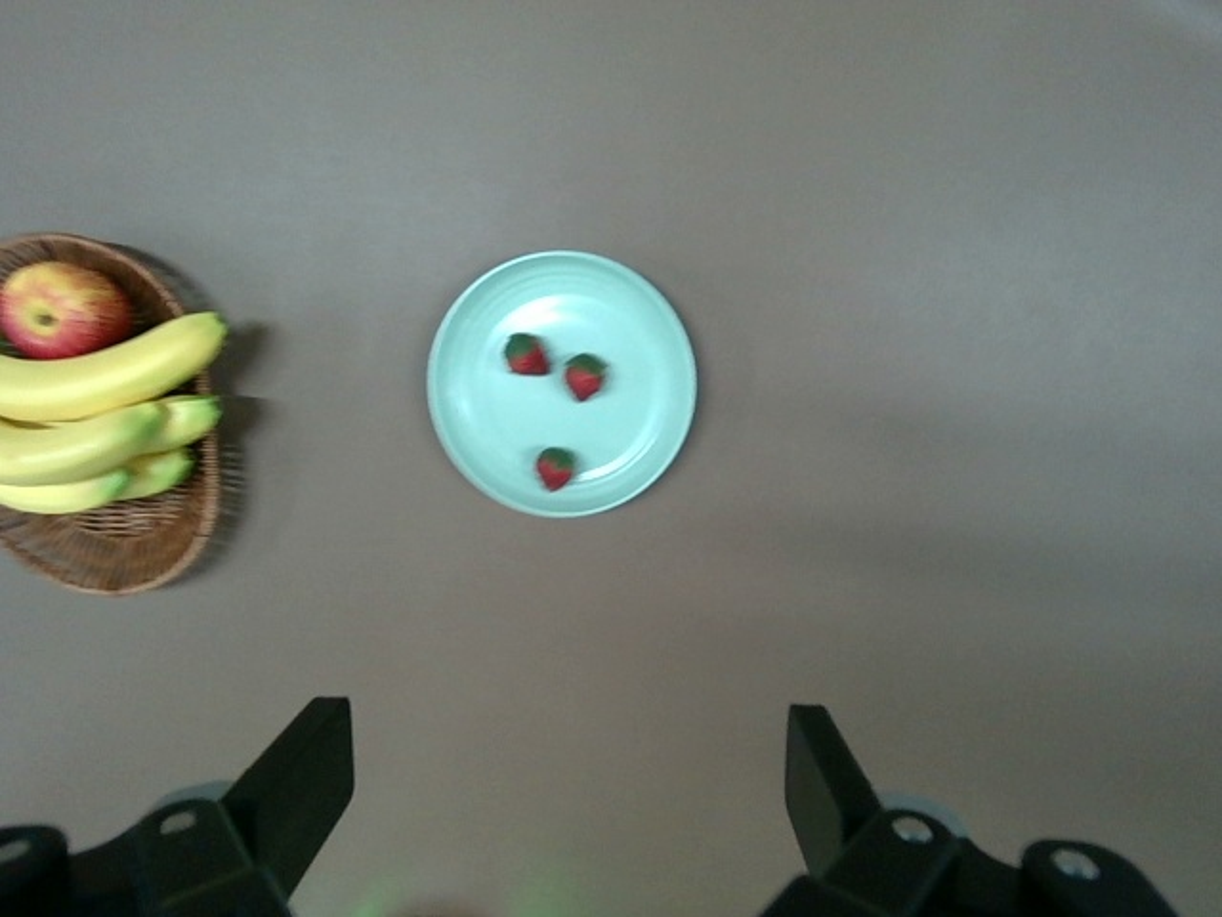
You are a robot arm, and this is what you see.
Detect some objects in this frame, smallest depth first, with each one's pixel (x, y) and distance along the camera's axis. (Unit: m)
yellow banana: [67, 453], 0.498 m
red apple: [48, 310], 0.504 m
yellow banana: [147, 365], 0.507 m
yellow banana: [83, 495], 0.526 m
red strawberry: [524, 354], 0.543 m
yellow banana: [149, 474], 0.545 m
red strawberry: [585, 373], 0.550 m
red strawberry: [554, 467], 0.568 m
turquoise plate: [491, 423], 0.579 m
brown wicker basket: [126, 547], 0.602 m

